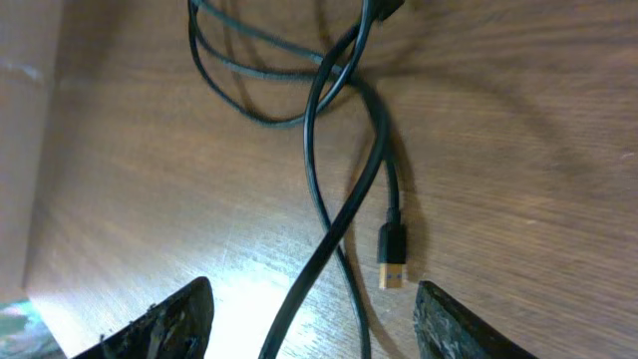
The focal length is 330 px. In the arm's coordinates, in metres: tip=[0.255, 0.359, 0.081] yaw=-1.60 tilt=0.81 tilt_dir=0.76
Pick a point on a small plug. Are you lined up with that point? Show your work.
Small plug: at (393, 243)
Going straight down, the gripper lands at: (421, 262)
Error right in the image ≈ -0.012 m
Error up in the image ≈ 0.010 m
Image right, in the arm's axes = (cos(yaw), sin(yaw)) = (cos(-1.60), sin(-1.60)) = (-0.029, -1.000)
Image up, in the arm's axes = (-sin(yaw), cos(yaw)) = (1.000, -0.029)
Move = error right × image right + error up × image up = -0.012 × (-0.029, -1.000) + 0.010 × (1.000, -0.029) = (0.010, 0.012) m
Target = tip + move = (0.255, 0.359) + (0.010, 0.012) = (0.265, 0.371) m
Distance to move = √(0.010² + 0.012²) = 0.016 m
Lined up (within 0.02 m)? 0.016 < 0.02, so yes
